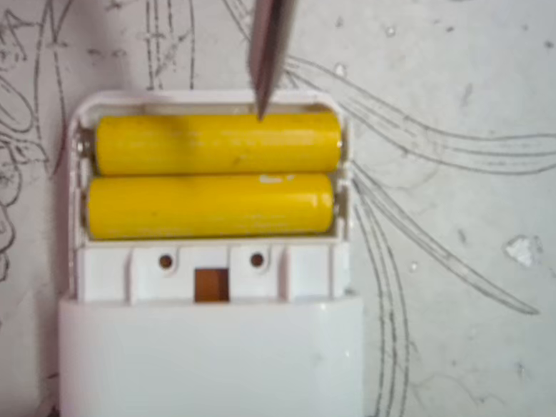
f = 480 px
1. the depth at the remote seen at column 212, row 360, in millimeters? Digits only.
81
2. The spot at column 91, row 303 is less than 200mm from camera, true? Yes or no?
yes
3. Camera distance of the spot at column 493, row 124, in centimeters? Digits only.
10.7
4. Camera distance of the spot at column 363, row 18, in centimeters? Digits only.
10.1
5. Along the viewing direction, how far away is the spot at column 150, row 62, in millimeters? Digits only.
94
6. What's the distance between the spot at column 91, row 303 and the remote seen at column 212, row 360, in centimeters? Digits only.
2.2
